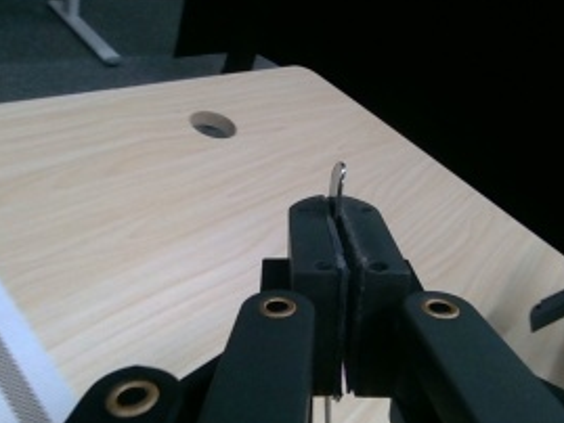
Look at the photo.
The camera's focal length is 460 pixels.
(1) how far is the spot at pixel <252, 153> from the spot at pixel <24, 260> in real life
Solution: 23.5cm
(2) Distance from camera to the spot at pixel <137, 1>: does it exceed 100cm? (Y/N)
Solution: Y
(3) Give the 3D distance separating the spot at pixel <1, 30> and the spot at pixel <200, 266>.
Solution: 183.5cm
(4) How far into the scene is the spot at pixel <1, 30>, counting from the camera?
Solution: 169.8cm
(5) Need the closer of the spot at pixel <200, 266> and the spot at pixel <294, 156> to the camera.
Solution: The spot at pixel <200, 266>
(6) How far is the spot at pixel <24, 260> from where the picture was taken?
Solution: 28.9cm
